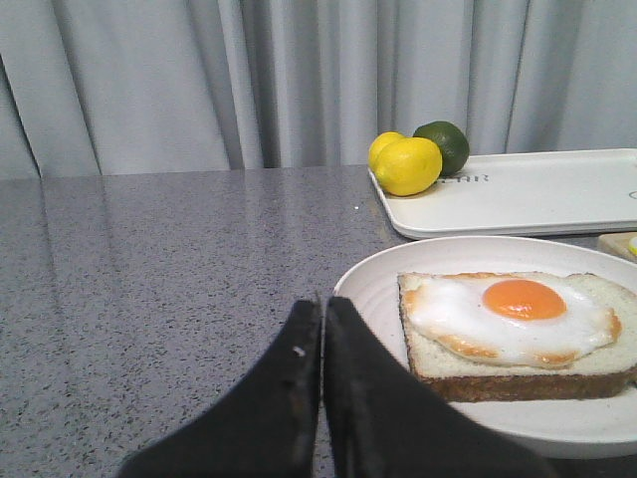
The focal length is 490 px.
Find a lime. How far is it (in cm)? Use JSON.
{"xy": [452, 141], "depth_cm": 57.8}
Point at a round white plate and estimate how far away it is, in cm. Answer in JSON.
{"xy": [560, 428], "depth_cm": 21.3}
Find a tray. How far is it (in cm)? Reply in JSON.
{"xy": [555, 191], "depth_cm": 52.9}
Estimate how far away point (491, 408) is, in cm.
22.6
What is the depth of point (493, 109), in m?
0.692
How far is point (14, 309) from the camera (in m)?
0.350
